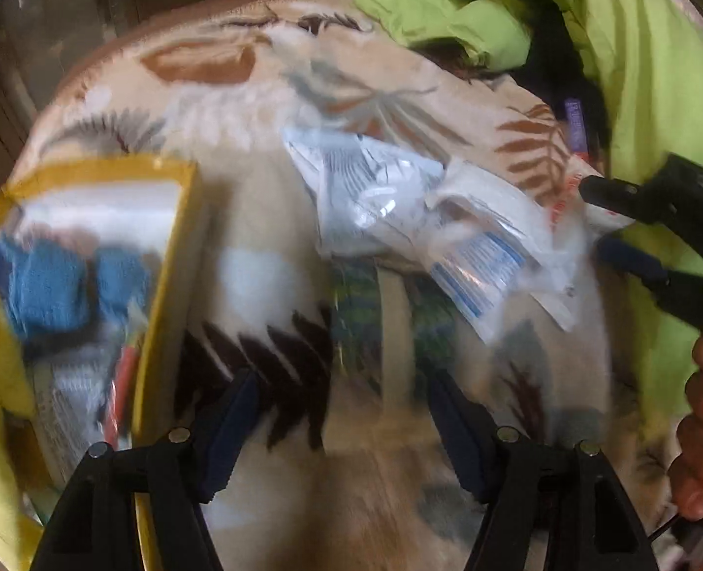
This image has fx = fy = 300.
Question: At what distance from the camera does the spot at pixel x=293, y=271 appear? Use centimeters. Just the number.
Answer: 14.5

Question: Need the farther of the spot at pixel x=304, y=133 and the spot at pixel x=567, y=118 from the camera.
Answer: spot at pixel x=567, y=118

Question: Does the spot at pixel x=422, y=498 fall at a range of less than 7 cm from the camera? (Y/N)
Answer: N

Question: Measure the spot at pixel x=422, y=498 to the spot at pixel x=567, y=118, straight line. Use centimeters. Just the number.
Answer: 34.8

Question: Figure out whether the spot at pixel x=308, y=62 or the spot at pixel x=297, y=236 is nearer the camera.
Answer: spot at pixel x=297, y=236

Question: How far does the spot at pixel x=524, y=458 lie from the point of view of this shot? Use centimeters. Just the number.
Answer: 6.1

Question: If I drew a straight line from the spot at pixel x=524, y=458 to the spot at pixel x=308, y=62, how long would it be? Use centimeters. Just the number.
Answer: 30.4

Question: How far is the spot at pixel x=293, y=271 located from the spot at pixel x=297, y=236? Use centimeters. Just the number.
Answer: 1.9

